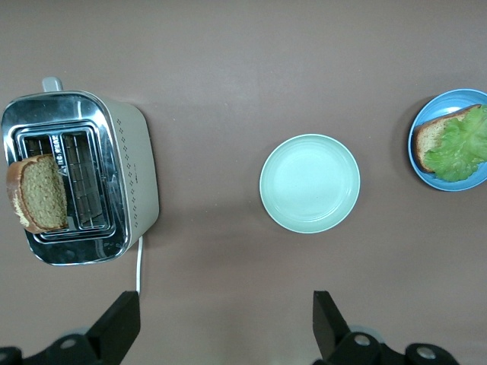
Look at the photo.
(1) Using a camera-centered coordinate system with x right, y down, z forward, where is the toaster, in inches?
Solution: -8.1, -2.7, 15.9
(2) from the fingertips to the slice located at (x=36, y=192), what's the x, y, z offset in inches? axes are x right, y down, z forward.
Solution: -10.6, -2.1, 8.9
